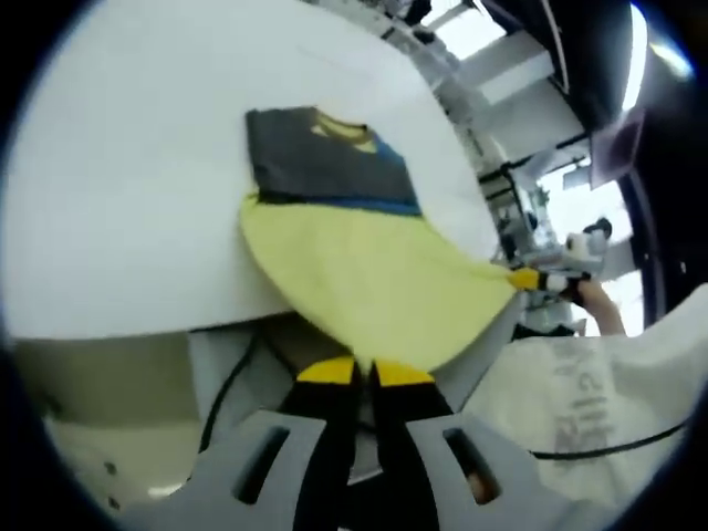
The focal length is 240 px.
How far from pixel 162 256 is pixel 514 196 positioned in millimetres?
1039

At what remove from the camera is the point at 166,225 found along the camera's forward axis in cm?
17.4

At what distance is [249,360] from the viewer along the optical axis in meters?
0.196

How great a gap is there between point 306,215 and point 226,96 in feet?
0.780

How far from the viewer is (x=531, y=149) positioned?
3556 mm

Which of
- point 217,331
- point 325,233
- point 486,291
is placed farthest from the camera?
point 486,291

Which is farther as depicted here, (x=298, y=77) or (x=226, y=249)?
(x=298, y=77)

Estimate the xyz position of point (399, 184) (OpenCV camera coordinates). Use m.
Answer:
(0.070, -0.141, 0.432)

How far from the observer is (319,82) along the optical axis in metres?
0.389

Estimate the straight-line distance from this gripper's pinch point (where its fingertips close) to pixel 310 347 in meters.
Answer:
0.135

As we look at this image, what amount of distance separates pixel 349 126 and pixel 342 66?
0.278 metres

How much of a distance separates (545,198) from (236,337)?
3799 millimetres

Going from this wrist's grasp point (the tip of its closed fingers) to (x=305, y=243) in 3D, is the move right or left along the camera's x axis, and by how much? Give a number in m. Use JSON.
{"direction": "left", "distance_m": 0.053}

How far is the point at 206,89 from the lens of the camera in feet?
0.733

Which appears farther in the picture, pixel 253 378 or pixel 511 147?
pixel 511 147

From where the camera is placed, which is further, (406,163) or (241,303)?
(406,163)

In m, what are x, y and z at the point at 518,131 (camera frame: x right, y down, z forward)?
(3.279, -2.686, 3.644)

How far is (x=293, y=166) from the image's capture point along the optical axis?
284 mm

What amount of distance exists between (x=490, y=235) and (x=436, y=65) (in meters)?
2.141

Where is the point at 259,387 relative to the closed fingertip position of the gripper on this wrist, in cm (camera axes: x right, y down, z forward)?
(-10.1, 7.8, 6.7)

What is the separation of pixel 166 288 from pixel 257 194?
14.3 cm

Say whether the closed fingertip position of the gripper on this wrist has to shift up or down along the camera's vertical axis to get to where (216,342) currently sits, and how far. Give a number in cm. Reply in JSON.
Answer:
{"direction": "down", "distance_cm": 3.0}

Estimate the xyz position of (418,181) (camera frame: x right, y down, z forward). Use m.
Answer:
(0.125, -0.172, 0.503)

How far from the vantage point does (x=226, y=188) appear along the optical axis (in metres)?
0.227

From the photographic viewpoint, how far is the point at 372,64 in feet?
1.965

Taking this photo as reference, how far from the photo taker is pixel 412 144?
548 mm

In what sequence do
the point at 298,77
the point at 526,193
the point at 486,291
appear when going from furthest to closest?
the point at 526,193
the point at 298,77
the point at 486,291
